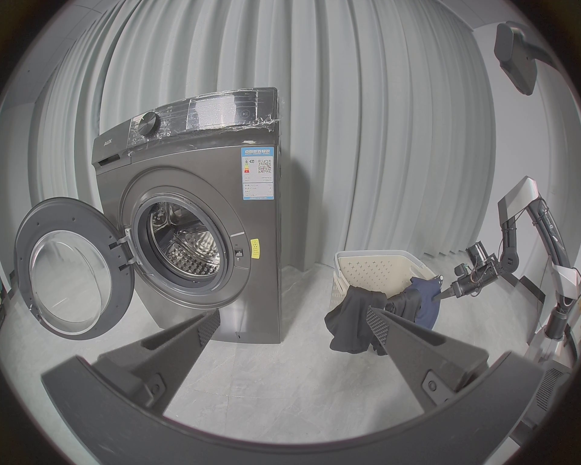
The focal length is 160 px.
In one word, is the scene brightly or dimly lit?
Bright
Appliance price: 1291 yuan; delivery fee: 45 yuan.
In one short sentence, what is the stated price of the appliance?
The stated price of the appliance is 1291 yuan.
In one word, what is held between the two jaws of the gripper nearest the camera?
Nothing
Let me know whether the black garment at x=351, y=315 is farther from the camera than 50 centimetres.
Nope
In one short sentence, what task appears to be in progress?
The robot appears to be doing laundry.
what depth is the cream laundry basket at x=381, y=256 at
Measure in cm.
63.9 centimetres
